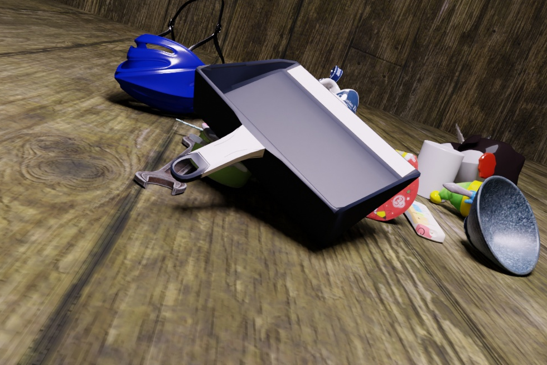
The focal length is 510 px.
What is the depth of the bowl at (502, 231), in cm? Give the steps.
Opposite edges: (504, 177), (505, 270)
Real size ≈ 12.8 cm
Size in pixels = √((505 - 504)² + (270 - 177)²) = 93 px
Distance from the camera = focal length × real size / size in pixels = 510 × 12.8 / 93 = 70.2 cm
